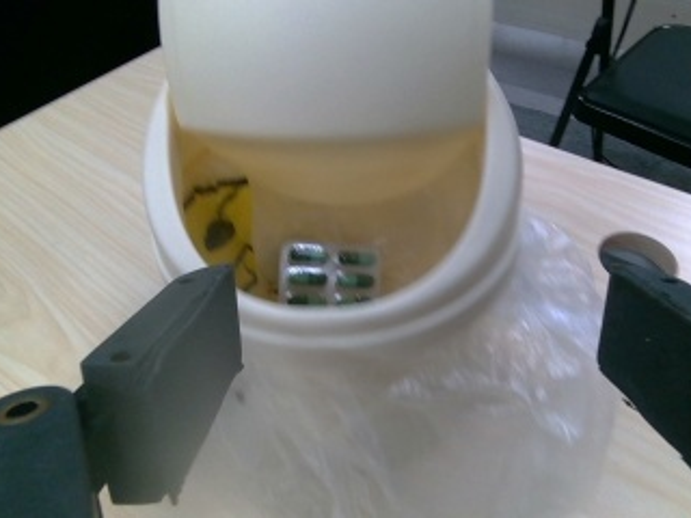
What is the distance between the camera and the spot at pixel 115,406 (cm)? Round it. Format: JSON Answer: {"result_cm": 7}
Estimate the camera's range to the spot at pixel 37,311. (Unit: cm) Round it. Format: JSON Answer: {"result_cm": 33}
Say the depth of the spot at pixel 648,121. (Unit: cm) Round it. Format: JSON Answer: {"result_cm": 75}
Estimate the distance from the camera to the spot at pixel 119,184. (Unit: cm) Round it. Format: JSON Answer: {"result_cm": 41}
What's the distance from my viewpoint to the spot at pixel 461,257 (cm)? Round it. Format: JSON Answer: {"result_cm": 13}
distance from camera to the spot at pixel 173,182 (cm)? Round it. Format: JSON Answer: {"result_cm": 15}
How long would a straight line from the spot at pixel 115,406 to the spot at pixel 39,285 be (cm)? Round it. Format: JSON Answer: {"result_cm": 33}
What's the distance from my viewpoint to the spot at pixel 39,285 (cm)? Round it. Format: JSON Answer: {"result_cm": 34}
